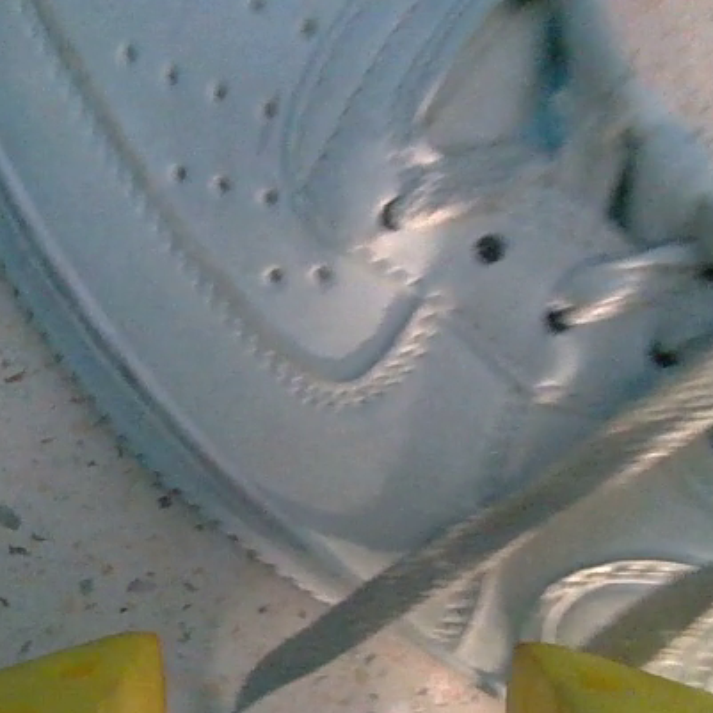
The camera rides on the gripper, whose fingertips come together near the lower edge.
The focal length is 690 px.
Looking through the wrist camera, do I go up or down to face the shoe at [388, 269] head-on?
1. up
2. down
1.
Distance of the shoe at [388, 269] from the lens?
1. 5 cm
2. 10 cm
2.
